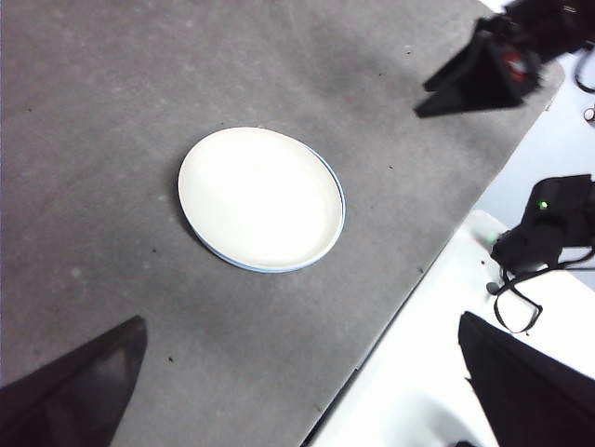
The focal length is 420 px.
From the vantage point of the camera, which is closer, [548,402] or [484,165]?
[548,402]

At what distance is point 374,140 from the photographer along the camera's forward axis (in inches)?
25.11

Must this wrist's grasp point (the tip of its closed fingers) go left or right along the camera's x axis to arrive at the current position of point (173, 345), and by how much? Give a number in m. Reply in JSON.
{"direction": "left", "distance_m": 0.136}

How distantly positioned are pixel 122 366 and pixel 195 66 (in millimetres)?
584

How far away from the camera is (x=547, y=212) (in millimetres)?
491

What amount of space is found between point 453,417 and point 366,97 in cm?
46.8

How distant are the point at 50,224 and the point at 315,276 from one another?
300 millimetres

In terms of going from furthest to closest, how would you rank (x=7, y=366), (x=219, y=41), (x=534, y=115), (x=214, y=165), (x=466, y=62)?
(x=534, y=115), (x=219, y=41), (x=214, y=165), (x=7, y=366), (x=466, y=62)

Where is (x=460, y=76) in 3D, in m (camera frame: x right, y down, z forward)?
(0.136, -0.128, 0.370)

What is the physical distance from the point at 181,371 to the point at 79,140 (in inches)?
11.98

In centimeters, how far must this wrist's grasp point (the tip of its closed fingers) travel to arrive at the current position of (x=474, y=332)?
4.5

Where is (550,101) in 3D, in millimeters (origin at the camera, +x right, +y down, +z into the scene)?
(460, -228, 793)

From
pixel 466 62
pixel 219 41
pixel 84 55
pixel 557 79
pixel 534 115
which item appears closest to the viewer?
pixel 466 62

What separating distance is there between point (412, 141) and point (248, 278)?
13.55 inches

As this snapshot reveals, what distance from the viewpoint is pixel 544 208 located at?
0.492 metres

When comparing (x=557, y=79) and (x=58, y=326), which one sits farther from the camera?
(x=557, y=79)

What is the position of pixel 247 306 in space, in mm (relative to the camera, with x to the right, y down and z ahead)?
(-64, 93, 474)

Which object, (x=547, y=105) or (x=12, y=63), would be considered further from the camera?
(x=547, y=105)

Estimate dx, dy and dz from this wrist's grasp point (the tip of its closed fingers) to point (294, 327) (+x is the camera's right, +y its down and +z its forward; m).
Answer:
(-0.013, 0.087, 0.354)

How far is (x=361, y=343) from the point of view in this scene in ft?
1.601

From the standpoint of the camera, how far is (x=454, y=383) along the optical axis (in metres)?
0.491

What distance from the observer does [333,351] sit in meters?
0.475

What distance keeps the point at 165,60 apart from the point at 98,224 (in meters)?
0.273

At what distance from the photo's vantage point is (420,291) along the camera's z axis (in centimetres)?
53.7

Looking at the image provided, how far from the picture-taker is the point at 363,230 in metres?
0.561

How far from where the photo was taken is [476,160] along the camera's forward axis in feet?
2.201

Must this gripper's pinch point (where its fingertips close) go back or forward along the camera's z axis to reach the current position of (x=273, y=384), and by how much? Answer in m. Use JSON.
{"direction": "forward", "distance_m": 0.320}
